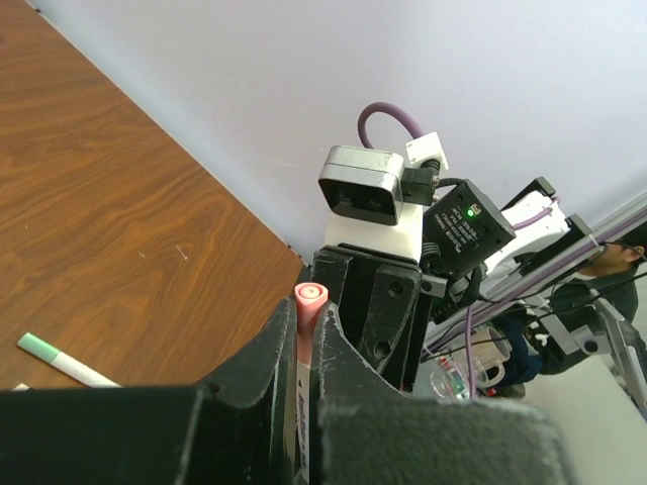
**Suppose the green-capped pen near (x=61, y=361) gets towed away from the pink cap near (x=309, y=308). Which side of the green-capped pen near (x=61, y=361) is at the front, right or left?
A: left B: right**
A: left

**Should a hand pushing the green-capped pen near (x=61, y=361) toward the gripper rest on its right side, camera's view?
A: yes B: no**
B: no

